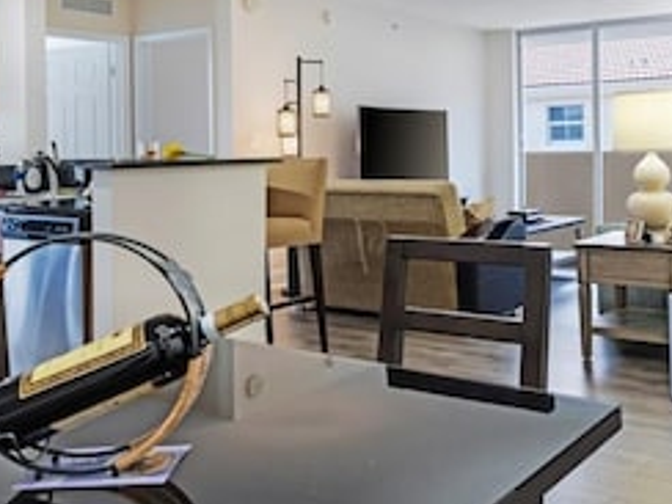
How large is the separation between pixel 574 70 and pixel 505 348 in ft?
15.9

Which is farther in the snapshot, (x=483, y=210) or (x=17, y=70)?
(x=483, y=210)

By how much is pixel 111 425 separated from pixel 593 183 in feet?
25.4

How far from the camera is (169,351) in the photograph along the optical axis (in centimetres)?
125

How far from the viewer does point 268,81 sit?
6678 millimetres

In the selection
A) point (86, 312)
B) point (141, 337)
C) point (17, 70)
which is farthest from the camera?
point (17, 70)

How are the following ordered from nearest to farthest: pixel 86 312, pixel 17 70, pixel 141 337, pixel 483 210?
1. pixel 141 337
2. pixel 86 312
3. pixel 17 70
4. pixel 483 210

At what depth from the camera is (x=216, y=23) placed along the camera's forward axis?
6.38m

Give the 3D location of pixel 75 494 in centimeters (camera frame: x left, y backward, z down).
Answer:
(30, -110, 28)

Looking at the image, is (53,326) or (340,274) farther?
(340,274)

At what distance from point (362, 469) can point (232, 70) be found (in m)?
5.53

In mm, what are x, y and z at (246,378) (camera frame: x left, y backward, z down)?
(157, -1640, 230)

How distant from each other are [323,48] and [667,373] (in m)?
4.31

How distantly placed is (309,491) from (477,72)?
834cm

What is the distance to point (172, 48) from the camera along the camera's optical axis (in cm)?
686

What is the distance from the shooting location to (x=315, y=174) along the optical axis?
4364 millimetres

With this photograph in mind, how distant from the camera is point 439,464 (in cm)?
115

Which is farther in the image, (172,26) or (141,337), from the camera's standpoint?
(172,26)

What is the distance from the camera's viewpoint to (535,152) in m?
8.91

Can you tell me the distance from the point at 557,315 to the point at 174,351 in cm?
459

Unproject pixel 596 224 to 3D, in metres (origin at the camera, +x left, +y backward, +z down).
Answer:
(-2.79, -8.44, -0.29)

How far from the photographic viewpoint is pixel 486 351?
15.1 feet

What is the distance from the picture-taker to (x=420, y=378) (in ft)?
5.16
